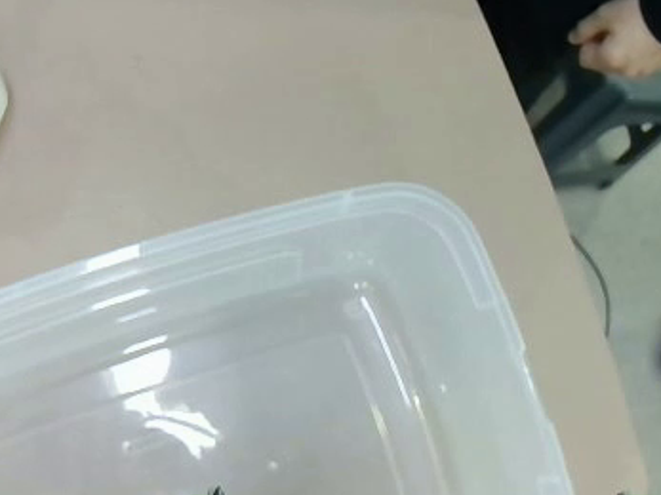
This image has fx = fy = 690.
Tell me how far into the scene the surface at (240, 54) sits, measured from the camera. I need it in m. 0.403
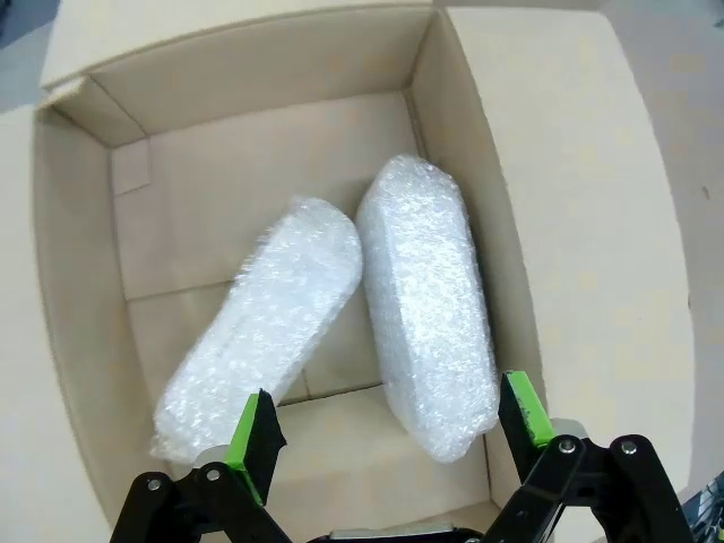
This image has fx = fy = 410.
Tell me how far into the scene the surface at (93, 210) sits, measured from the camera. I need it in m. 0.241
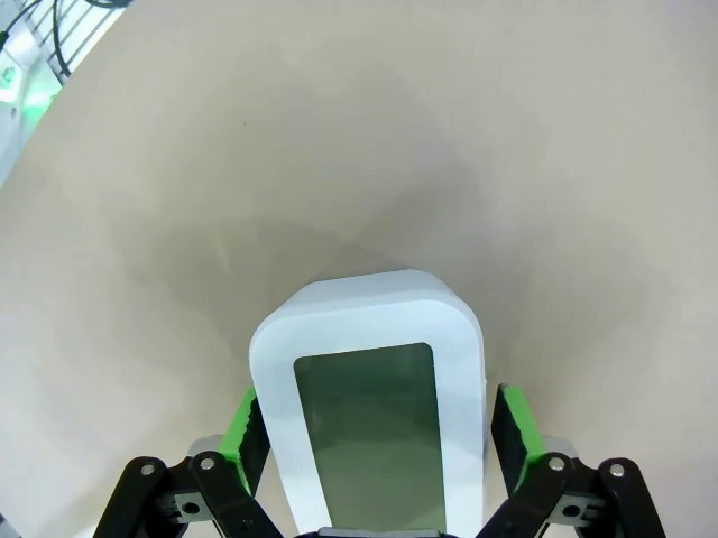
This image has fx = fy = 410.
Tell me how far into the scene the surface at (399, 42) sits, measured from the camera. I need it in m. 0.134
